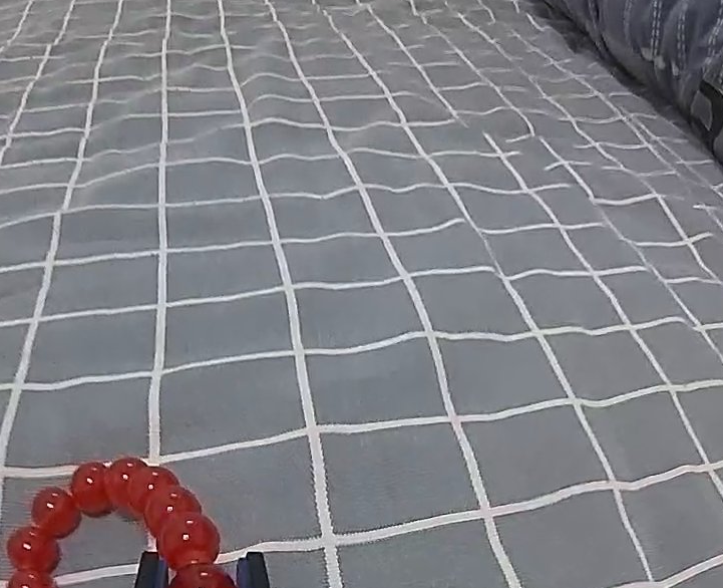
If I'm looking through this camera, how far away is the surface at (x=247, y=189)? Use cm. 30.1 cm
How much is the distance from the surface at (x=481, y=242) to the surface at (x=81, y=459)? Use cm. 20.0 cm
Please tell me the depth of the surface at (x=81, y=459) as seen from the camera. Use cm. 16.8 cm
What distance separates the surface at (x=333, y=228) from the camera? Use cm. 28.2 cm
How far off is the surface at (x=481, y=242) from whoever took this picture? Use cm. 28.9 cm
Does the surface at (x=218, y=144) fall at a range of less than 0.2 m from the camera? No
